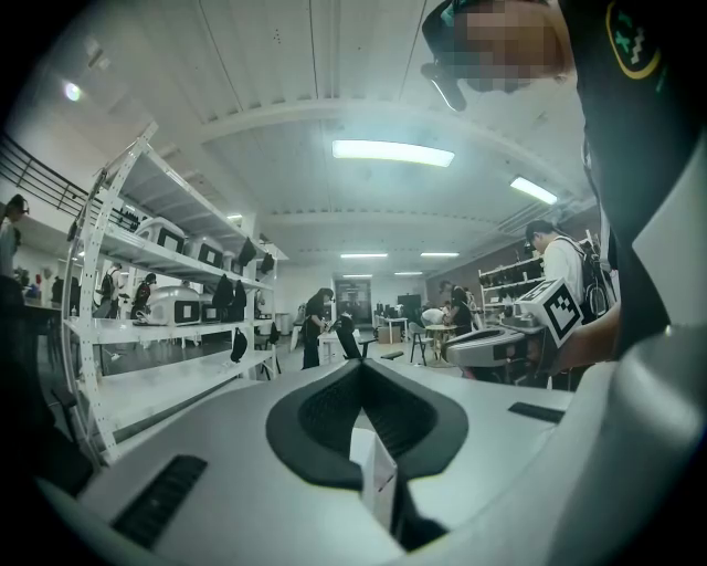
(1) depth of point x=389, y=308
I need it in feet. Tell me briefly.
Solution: I'd say 18.0 ft.
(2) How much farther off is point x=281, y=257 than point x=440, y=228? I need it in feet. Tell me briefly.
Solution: About 5.7 ft.
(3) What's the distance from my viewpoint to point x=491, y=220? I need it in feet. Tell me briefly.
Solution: 10.6 ft.
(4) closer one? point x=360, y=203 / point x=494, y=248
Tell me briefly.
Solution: Closer: point x=360, y=203
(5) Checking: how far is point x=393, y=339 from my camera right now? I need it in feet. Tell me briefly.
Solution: It's about 16.9 ft away.
